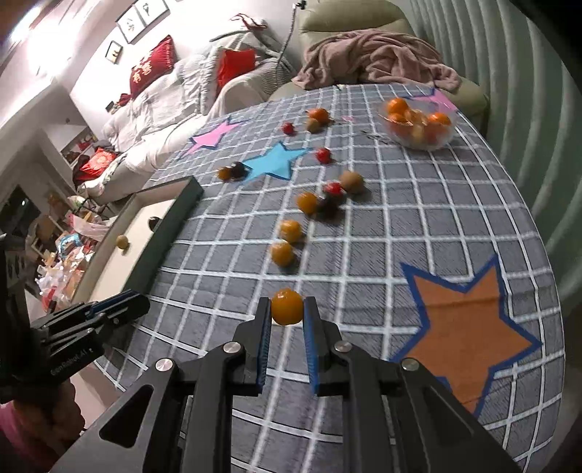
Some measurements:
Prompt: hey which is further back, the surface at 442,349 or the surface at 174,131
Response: The surface at 174,131.

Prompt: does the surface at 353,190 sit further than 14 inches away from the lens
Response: No.

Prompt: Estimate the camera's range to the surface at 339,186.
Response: 9.2 inches.

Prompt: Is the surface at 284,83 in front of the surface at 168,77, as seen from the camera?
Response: Yes.

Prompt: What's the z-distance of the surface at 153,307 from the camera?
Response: 9.3 inches.

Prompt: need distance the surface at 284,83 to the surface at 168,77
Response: 46.1 inches.

